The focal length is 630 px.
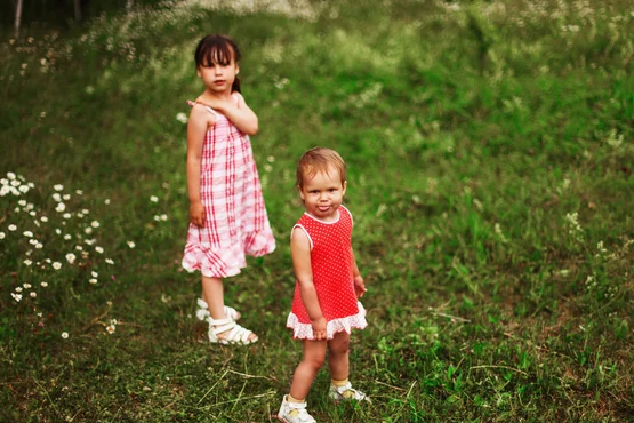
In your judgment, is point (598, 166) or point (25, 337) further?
point (598, 166)

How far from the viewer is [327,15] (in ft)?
34.4

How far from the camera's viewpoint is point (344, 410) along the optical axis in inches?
141

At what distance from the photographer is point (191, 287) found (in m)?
5.03

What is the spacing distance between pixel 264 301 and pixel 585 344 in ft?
7.64

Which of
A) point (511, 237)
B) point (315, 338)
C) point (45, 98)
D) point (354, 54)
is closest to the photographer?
point (315, 338)

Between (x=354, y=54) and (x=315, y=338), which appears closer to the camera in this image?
(x=315, y=338)

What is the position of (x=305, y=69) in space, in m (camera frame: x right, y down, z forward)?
(-0.16, -1.96, 8.73)

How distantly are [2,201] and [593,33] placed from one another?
21.1 ft

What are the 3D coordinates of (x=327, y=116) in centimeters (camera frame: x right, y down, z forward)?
(13, -119, 792)

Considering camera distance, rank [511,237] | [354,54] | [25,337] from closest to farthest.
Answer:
[25,337], [511,237], [354,54]

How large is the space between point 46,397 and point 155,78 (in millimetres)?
5307

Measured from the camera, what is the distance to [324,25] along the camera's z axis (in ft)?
32.7

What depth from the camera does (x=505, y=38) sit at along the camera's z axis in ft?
26.4

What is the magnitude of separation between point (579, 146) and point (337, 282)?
3.72 m

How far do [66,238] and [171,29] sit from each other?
199 inches

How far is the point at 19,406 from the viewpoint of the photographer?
3629 mm

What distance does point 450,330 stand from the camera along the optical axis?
430 cm

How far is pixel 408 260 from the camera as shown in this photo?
17.5ft

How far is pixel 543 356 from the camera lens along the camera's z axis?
12.8 ft

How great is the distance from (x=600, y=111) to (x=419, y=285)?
2858 millimetres

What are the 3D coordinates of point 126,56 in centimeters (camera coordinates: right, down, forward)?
(-250, -203, 835)

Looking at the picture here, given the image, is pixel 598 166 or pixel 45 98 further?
pixel 45 98
